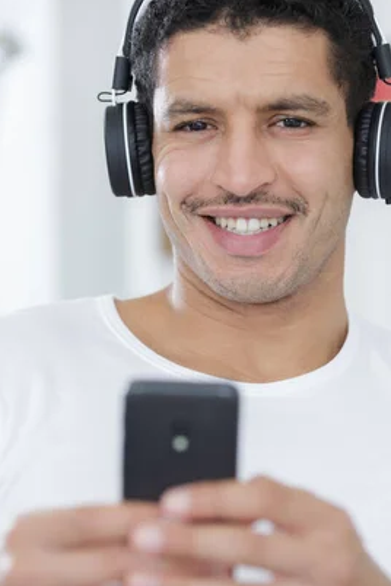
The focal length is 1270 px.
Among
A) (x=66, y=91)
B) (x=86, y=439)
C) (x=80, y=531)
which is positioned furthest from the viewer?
(x=66, y=91)

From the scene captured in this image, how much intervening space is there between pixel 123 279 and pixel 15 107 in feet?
1.27

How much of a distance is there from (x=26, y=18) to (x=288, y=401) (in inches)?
60.3

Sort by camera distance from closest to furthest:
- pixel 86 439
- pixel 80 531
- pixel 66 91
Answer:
1. pixel 80 531
2. pixel 86 439
3. pixel 66 91

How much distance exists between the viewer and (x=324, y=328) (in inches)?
49.1

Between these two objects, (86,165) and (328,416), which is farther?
(86,165)

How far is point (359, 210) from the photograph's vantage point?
234 cm

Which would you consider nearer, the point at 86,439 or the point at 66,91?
the point at 86,439

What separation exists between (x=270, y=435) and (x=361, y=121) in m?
0.31

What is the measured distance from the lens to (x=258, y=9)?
3.74ft

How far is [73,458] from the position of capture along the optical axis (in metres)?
1.09

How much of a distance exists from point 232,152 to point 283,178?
57 millimetres

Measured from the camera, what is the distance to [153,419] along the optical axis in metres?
0.75

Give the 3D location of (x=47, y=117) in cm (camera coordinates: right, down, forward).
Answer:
(-28, -33, 239)

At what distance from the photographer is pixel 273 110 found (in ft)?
3.75

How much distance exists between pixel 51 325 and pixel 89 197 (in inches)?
50.1

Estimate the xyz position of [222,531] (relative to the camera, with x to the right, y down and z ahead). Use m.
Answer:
(0.01, 0.13, 0.69)

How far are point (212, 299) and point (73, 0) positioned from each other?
1351 millimetres

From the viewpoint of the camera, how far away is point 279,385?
3.76ft

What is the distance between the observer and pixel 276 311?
1241 millimetres

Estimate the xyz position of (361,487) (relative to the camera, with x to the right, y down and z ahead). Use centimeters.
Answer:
(14, 17, 110)

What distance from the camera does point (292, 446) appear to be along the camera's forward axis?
1102 millimetres
